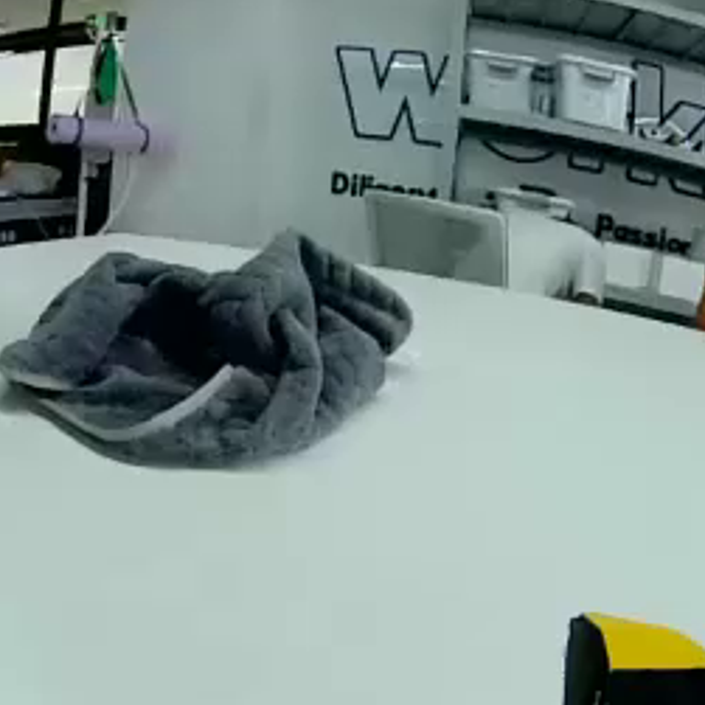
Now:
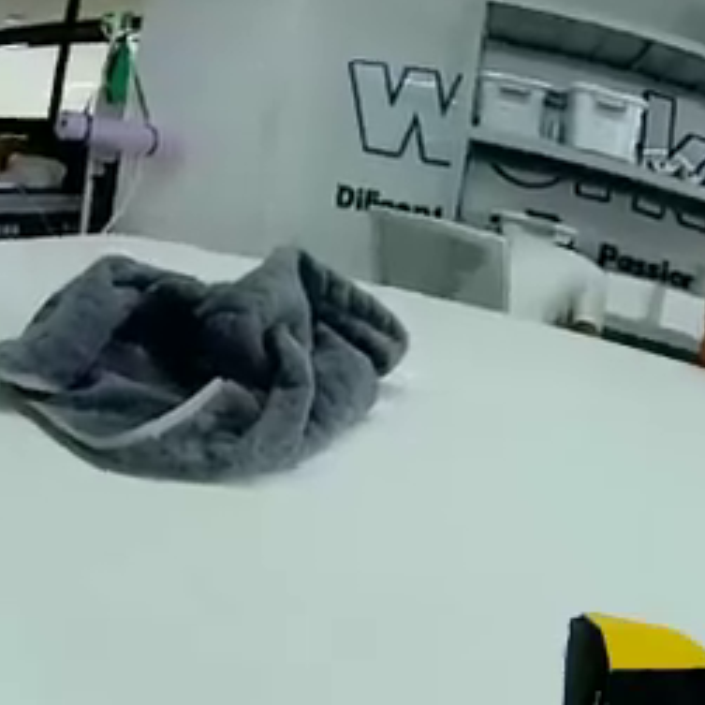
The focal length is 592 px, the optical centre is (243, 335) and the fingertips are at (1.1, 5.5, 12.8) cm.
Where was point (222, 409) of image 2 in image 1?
[233, 396]
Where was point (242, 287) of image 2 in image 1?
[244, 275]
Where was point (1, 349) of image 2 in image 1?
[11, 351]
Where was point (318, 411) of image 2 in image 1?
[328, 392]
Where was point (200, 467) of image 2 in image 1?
[215, 454]
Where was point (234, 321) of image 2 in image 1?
[239, 309]
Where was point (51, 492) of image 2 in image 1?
[62, 488]
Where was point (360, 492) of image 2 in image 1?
[373, 471]
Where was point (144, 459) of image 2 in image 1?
[157, 450]
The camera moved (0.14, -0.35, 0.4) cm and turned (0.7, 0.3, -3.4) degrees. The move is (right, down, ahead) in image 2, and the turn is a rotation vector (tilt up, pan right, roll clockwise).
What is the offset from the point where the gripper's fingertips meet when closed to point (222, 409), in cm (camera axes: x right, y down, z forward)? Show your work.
In image 1: (233, 396)
Lens distortion: small
Corrected for the turn = (233, 396) rotated by (-0.7, -0.3, 3.4) degrees = (226, 403)
Shift in y = 403 - 409 = -6 px, too small to triangulate
Depth ≈ 31.7 cm
Right of the camera = (x - centre x) · depth / focal length = (222 - 243) · 31.7 / 592 = -1.1 cm
Down from the camera = (y - centre y) · depth / focal length = (409 - 335) · 31.7 / 592 = 4.0 cm
Offset = (right, down, depth) - fingertips = (-1.1, 4.0, 31.7) - (1.1, 5.5, 12.8) = (-2.2, -1.5, 18.9) cm
Is that point where the fingertips would close? no
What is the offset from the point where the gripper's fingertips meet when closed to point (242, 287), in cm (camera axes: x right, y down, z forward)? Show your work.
In image 1: (244, 275)
Lens distortion: small
Corrected for the turn = (244, 275) rotated by (-0.7, -0.3, 3.4) degrees = (244, 282)
Shift in y = 282 - 287 = -5 px, too small to triangulate
Depth ≈ 37.4 cm
Right of the camera = (x - centre x) · depth / focal length = (242 - 243) · 37.4 / 592 = -0.1 cm
Down from the camera = (y - centre y) · depth / focal length = (287 - 335) · 37.4 / 592 = -3.0 cm
Offset = (right, down, depth) - fingertips = (-0.1, -3.0, 37.4) - (1.1, 5.5, 12.8) = (-1.2, -8.5, 24.6) cm
Is that point where the fingertips would close? no
